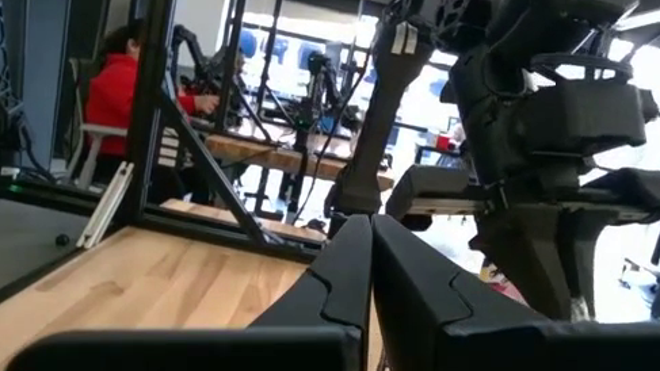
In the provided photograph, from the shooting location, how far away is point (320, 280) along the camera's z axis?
0.071 m

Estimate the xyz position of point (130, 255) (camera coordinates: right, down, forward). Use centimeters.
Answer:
(-28.1, 9.8, 62.8)

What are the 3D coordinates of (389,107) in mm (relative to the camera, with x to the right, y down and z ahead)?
(87, -114, 634)

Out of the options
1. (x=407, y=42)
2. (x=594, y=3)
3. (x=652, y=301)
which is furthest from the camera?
(x=652, y=301)

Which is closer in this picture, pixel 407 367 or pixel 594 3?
pixel 407 367

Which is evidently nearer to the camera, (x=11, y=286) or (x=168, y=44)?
(x=11, y=286)

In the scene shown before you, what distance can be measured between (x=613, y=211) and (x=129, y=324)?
45.9 cm

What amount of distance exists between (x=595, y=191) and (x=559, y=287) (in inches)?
2.47

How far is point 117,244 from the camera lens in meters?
0.651

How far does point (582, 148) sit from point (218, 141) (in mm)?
1556

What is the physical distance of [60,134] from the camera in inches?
135.38

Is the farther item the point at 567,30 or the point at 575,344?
the point at 567,30

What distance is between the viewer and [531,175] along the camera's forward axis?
0.259 metres

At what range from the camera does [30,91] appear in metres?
3.074

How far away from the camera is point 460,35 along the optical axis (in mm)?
348

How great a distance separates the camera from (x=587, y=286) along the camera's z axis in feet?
0.808

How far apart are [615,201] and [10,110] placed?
0.834 m

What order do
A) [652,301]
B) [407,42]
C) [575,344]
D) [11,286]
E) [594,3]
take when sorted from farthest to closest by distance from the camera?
[652,301], [407,42], [11,286], [594,3], [575,344]

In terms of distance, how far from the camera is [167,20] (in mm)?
670

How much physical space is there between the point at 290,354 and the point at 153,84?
0.720m

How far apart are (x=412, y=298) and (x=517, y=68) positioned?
0.856 ft

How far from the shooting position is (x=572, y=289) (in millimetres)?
250

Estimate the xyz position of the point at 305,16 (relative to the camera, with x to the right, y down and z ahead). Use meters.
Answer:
(-0.212, -1.485, 3.787)
